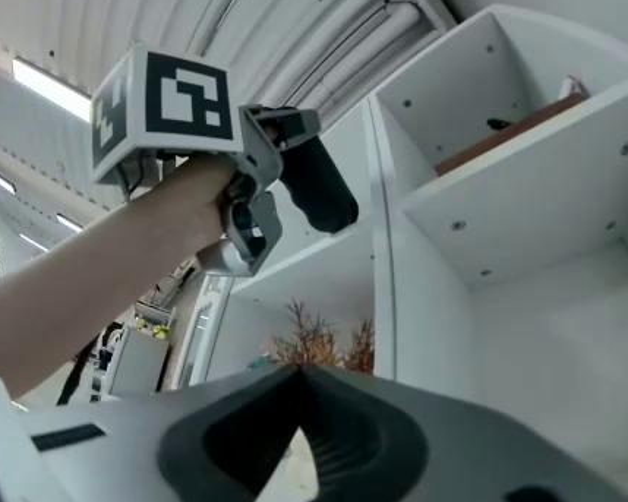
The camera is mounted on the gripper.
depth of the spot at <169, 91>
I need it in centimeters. 8.6 cm
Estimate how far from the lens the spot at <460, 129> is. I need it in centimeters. 38.3 cm
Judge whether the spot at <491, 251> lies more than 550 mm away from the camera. no
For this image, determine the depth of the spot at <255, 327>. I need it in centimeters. 48.8 cm
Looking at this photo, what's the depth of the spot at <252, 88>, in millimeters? 1230 mm
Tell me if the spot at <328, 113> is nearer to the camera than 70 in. yes
